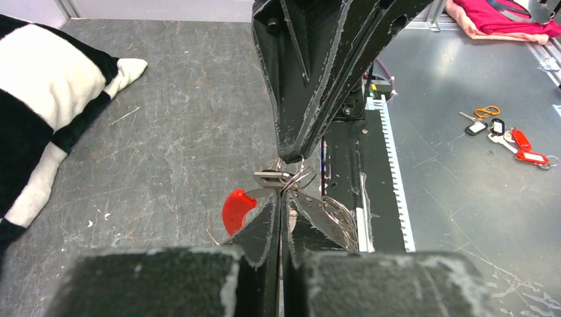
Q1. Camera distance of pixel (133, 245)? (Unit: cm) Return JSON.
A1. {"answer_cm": 41.0}

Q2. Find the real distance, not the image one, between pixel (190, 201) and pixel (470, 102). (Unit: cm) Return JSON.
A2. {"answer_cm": 57.2}

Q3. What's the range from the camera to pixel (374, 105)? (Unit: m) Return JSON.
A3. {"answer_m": 0.577}

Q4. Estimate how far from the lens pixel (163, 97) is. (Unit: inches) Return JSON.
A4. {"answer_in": 23.5}

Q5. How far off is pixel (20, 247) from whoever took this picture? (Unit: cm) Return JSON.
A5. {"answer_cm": 40.7}

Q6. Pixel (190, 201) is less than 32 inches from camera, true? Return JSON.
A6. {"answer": true}

